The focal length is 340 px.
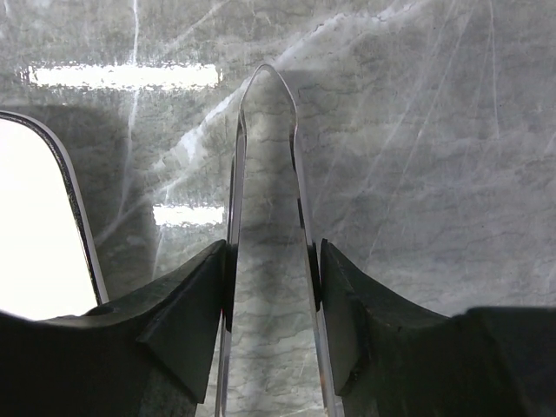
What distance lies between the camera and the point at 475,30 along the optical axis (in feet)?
0.425

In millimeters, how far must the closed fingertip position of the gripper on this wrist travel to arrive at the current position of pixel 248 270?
27

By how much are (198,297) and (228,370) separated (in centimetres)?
11.0

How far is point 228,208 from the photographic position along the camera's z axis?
158 mm

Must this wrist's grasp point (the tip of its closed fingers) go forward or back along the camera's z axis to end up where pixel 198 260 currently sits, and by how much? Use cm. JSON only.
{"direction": "back", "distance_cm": 3.2}

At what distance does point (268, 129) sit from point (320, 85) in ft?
0.092

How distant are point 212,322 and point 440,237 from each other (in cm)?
11.0

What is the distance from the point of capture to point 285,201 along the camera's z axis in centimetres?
15.6

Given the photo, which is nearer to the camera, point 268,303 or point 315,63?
point 315,63

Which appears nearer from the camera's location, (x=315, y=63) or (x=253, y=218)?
(x=315, y=63)

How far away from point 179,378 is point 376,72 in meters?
0.126

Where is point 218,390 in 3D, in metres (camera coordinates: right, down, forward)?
(-0.037, 0.104, 0.192)

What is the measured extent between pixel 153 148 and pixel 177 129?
0.014 m

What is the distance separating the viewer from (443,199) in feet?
0.502

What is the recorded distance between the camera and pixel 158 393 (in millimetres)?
75

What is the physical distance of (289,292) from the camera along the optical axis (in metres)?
0.173

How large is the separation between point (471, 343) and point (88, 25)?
0.532 ft

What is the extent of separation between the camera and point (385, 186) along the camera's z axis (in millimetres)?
152

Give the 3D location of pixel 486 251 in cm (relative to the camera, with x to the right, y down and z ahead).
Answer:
(9.6, 2.1, 16.1)

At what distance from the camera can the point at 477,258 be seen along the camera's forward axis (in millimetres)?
163

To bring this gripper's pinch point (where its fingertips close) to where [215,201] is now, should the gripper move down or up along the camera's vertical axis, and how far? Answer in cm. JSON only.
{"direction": "up", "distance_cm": 2.1}

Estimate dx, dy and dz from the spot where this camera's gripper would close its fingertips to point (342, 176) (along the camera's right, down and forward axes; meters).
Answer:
(0.031, -0.032, 0.002)

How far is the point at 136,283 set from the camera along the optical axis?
0.174m

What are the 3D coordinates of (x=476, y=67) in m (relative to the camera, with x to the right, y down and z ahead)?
(0.076, -0.055, 0.134)

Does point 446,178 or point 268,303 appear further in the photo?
point 268,303
